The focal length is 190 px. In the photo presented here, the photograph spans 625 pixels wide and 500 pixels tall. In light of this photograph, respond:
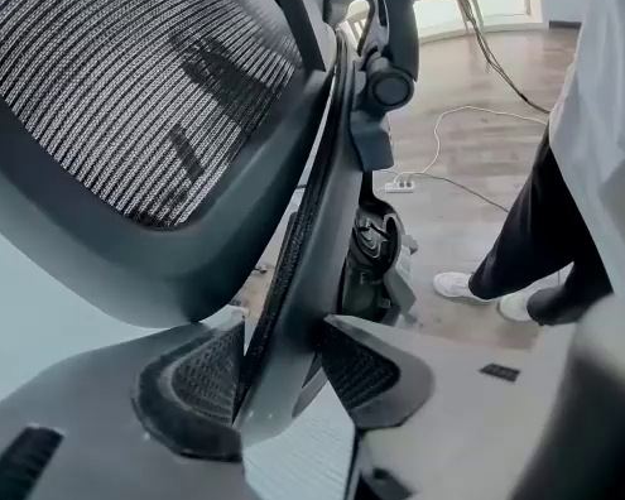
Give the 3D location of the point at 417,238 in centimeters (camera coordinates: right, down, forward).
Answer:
(57.8, -5.5, 100.8)

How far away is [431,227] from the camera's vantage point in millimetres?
984

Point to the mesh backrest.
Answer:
[130,66]

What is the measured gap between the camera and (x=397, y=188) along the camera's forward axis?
1140 mm

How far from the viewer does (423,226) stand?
1.007m

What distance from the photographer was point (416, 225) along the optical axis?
1.028m

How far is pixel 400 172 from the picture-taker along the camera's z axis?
1.159m

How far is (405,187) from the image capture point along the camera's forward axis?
1113 mm

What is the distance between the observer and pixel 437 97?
1167 mm

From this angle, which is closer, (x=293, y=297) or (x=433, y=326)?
(x=293, y=297)

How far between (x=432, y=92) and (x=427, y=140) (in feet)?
2.042

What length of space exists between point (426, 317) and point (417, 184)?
0.755m

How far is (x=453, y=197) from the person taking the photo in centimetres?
96.1

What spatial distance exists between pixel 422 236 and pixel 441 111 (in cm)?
104.7

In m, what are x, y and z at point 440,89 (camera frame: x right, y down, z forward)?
(1.169, -1.323, 1.178)

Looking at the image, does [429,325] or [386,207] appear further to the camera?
[429,325]

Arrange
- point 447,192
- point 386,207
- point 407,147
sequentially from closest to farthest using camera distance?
point 386,207
point 447,192
point 407,147

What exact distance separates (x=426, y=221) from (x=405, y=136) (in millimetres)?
693
